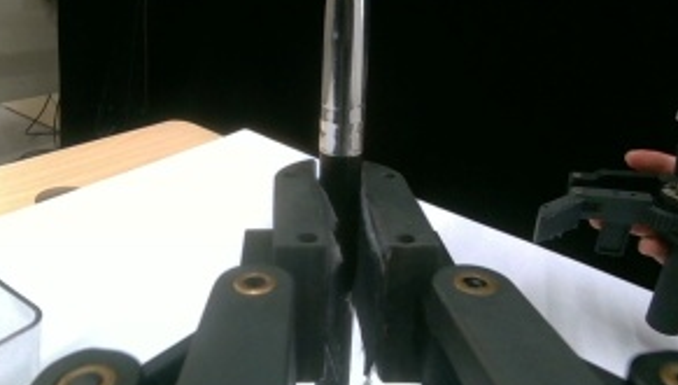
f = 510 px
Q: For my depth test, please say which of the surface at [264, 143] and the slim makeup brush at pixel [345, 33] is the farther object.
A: I think the surface at [264, 143].
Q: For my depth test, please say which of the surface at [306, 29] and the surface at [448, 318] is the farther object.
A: I think the surface at [306, 29].
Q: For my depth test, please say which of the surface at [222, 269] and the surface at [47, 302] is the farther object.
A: I think the surface at [222, 269].
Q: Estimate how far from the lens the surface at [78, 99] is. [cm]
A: It's 127.3 cm away.
